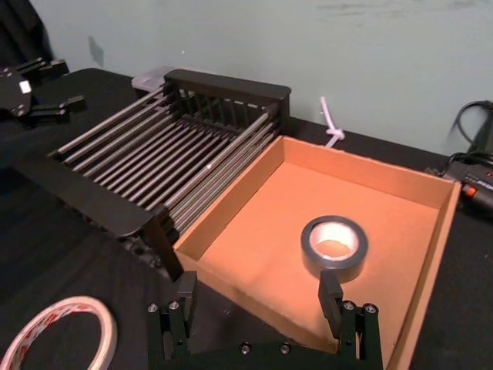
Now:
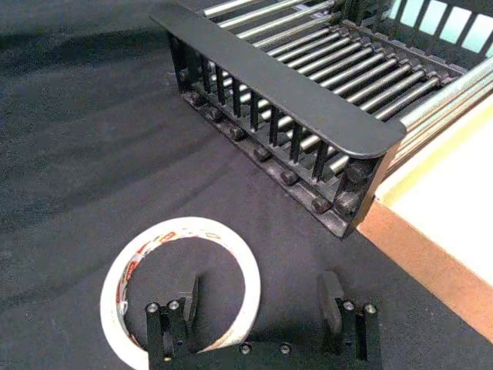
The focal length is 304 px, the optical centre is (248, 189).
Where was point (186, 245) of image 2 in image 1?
[66, 320]
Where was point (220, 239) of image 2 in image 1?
[88, 308]
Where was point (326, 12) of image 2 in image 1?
[169, 112]
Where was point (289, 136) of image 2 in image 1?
hidden
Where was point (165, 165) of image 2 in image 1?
[51, 266]
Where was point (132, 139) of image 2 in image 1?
[24, 253]
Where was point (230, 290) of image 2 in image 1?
[96, 341]
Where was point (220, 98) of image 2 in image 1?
hidden
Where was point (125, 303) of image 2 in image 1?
out of view
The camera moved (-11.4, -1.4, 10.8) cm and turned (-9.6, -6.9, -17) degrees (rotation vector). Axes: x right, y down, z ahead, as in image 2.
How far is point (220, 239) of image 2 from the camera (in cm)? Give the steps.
Match in image 1: (88, 308)
Lens distortion: small
Corrected for the turn = (88, 308) rotated by (9.6, 6.9, 17) degrees = (119, 207)
Disparity in x = 119 - 220 = -101 px
Pixels from centre = 119 - 248 = -129 px
Depth = (focal length * move right - pixels from centre * move ahead) / disparity = (304 * (-11.4) - (-129) * 10.8) / (-101) = (-3465.6 - (-1393.2)) / (-101) = -2072.4 / (-101) = 20.5 cm
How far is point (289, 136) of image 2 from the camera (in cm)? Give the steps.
Match in image 1: hidden, so can't triangulate
Estimated depth ~ 24.9 cm
